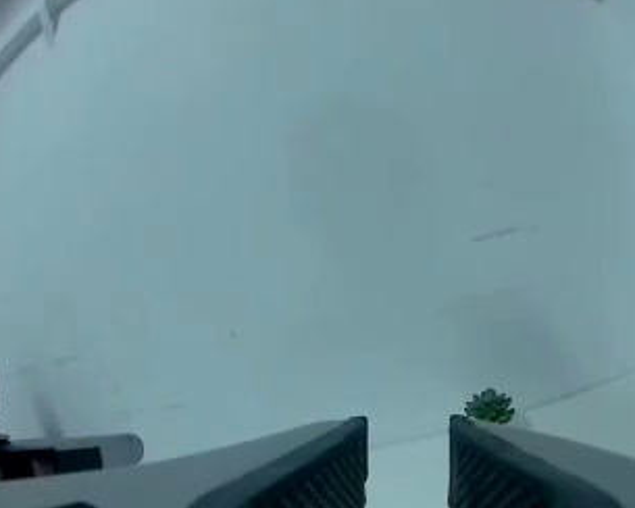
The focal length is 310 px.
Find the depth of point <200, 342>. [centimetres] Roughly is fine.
Point <200, 342> sits about 57 centimetres away.
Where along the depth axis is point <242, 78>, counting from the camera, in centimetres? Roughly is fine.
The camera is 56 centimetres from point <242, 78>.
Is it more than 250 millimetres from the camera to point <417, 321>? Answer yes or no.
Yes
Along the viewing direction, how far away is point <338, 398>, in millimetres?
Roughly 490 millimetres from the viewpoint.
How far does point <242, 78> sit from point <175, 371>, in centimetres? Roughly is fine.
About 55 centimetres apart.
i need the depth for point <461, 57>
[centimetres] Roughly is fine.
Depth: 44 centimetres.
